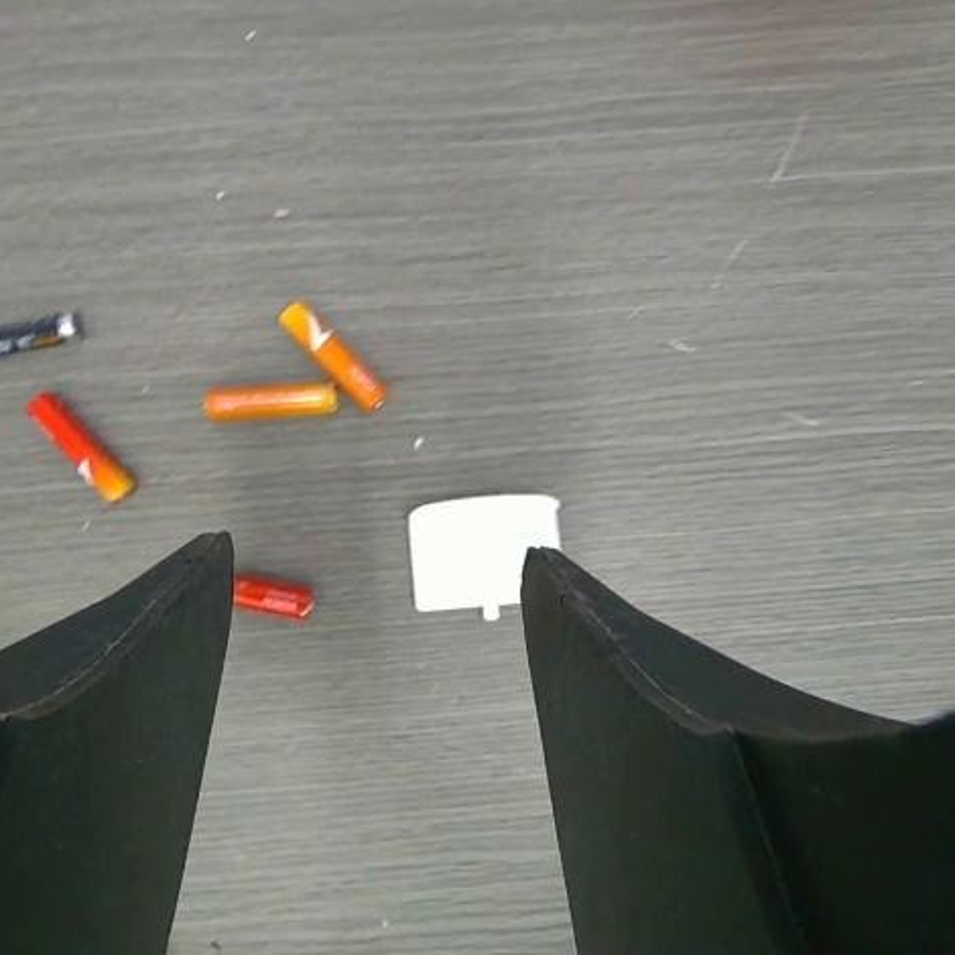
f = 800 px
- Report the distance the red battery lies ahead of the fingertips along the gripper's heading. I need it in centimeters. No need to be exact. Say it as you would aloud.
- Five centimetres
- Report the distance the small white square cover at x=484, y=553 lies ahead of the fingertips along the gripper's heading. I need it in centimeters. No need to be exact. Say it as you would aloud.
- Six centimetres
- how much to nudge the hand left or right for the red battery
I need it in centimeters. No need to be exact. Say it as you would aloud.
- Left: three centimetres
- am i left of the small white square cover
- Yes
